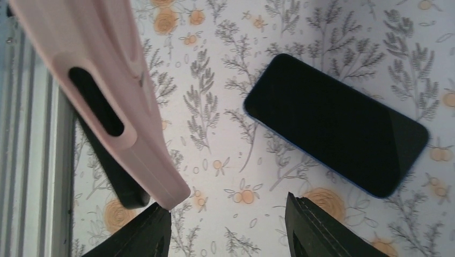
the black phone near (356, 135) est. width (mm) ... 70
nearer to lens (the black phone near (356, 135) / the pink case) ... pink case
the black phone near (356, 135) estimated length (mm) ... 147
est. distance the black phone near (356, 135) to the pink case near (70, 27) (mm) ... 206
